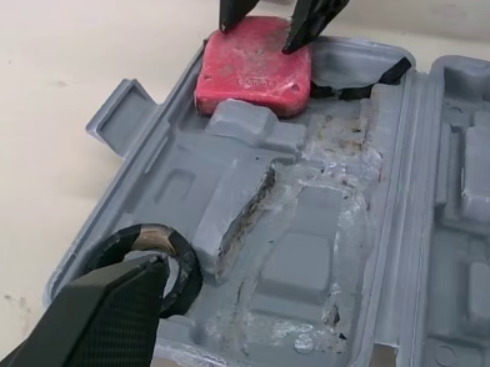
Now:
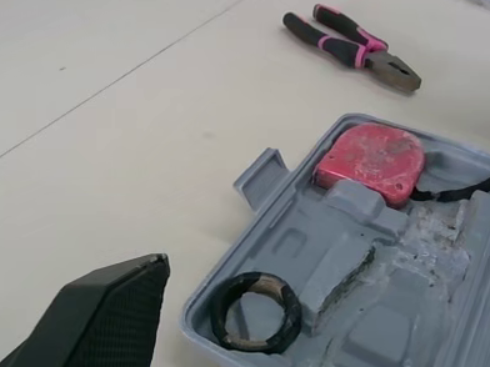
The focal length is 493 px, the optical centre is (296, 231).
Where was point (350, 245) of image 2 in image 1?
[244, 172]
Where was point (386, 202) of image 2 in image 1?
[279, 116]
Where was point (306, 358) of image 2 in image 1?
[216, 312]
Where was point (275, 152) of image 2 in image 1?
[133, 83]
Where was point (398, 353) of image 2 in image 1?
[322, 281]
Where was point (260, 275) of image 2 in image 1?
[140, 227]
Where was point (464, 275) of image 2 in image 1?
[379, 176]
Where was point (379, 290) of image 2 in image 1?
[287, 215]
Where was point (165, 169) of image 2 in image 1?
[10, 132]
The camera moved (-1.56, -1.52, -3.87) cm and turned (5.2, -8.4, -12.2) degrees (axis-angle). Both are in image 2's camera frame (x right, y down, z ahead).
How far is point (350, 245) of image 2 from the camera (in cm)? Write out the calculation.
Same point in image 1: (244, 172)
Lens distortion: small
With the camera's turn undone = (244, 172) rotated by (-5.2, 8.4, 12.2) degrees = (325, 215)
Shift in y = 215 - 245 = -30 px
Pixels from centre = 215 - 231 = -16 px
Depth = (focal length * move down - pixels from centre * move ahead) / shift = (493 * (-1.52) - (-16) * (-3.87)) / (-30) = (-749.36 - 61.92) / (-30) = -811.28 / (-30) = 27.0 cm
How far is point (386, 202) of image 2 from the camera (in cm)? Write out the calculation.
Same point in image 1: (279, 116)
Lens distortion: small
With the camera's turn undone = (279, 116) rotated by (-5.2, 8.4, 12.2) degrees = (371, 168)
Shift in y = 168 - 202 = -34 px
Pixels from centre = 168 - 231 = -63 px
Depth = (focal length * move down - pixels from centre * move ahead) / shift = (493 * (-1.52) - (-63) * (-3.87)) / (-34) = (-749.36 - 243.81) / (-34) = -993.17 / (-34) = 29.2 cm
